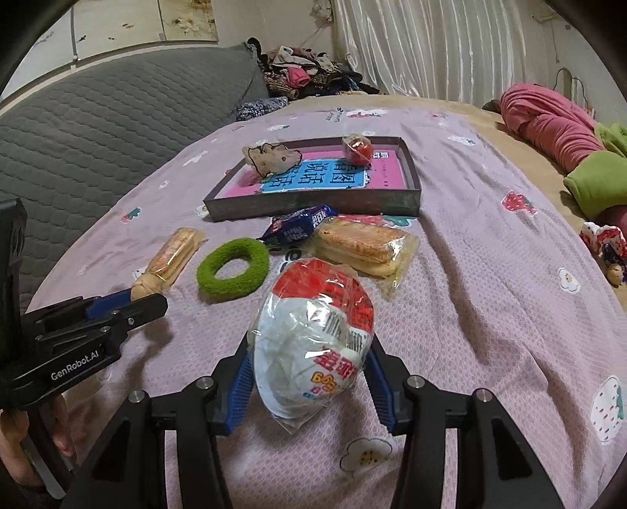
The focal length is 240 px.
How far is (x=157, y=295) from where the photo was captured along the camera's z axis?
156 millimetres

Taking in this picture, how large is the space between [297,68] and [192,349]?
2.00m

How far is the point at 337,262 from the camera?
21.8 cm

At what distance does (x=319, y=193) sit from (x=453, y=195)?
188 millimetres

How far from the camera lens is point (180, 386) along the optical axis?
14.6 centimetres

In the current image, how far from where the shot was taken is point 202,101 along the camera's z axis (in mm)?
839

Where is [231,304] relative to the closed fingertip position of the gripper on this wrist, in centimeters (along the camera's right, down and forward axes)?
(-7.1, -1.0, 7.3)

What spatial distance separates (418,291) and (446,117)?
79.6 cm

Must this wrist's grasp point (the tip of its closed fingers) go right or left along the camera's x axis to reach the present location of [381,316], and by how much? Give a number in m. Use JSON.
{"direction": "right", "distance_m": 0.050}

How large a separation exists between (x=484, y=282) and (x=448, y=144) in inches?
15.87

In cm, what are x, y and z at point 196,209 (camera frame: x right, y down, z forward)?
(-19.3, -10.9, 36.2)

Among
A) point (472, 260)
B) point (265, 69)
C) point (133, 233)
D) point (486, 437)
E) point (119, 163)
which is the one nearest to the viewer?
point (486, 437)

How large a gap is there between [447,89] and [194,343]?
2.86 m

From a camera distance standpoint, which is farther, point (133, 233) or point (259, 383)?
point (133, 233)

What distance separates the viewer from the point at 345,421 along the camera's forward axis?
0.397 feet

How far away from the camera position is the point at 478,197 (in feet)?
0.87

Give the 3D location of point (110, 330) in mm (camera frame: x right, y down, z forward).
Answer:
(-109, 31, 94)

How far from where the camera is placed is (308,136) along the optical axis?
20.48 inches

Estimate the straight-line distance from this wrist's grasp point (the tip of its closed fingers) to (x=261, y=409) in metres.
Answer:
0.06

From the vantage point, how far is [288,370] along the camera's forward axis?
3.28 inches

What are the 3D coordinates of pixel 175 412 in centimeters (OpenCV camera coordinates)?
(-4.6, 4.7, 6.2)

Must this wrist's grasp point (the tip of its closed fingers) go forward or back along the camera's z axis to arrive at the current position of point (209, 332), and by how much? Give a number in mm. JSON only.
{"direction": "forward", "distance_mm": 54}

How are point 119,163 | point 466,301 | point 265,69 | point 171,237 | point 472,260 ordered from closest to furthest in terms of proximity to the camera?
point 466,301 < point 472,260 < point 171,237 < point 119,163 < point 265,69

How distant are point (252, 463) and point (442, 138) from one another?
641 millimetres

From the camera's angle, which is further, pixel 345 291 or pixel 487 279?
pixel 487 279

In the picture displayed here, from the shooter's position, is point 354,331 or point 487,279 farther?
point 487,279

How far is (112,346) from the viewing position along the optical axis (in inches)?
3.59
